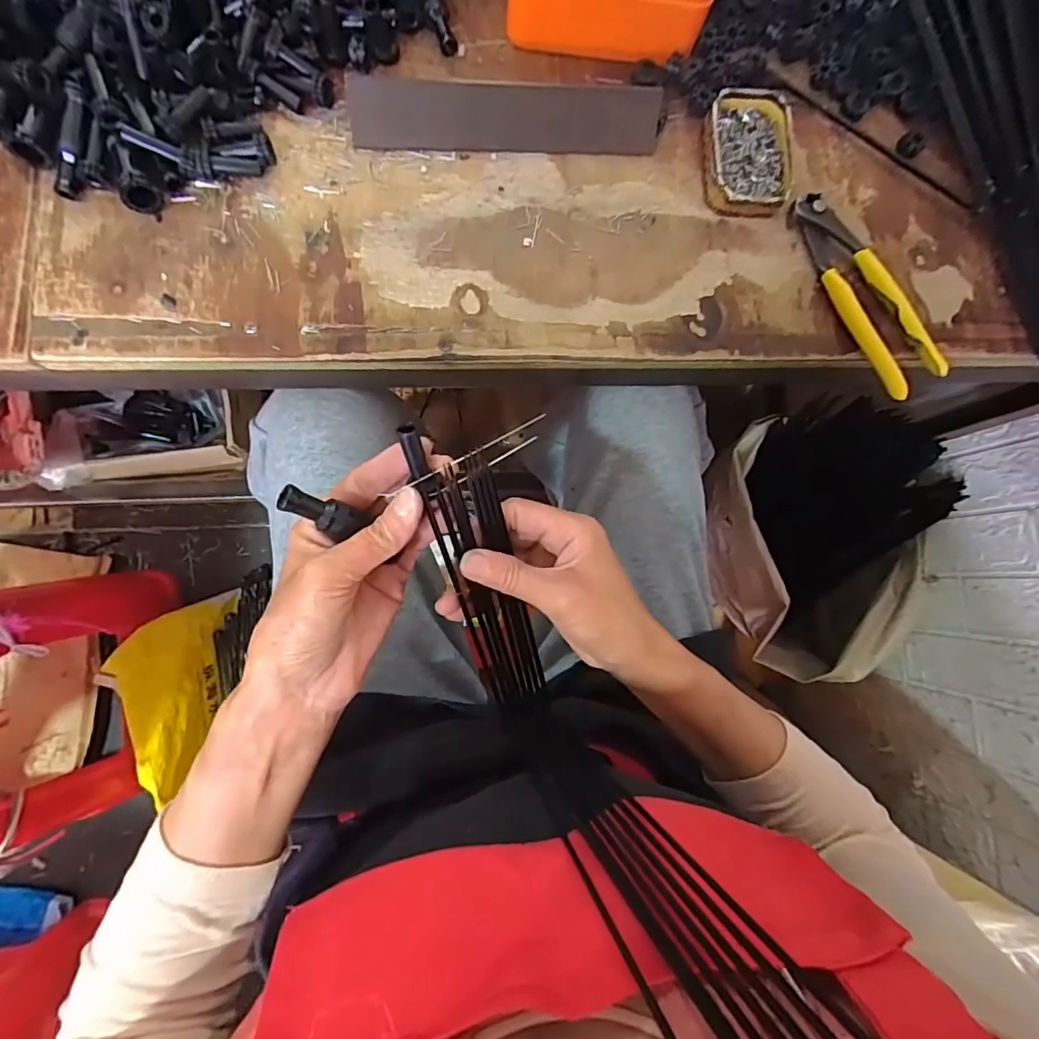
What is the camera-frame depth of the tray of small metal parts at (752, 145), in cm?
38.0
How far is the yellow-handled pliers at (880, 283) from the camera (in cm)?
38.0
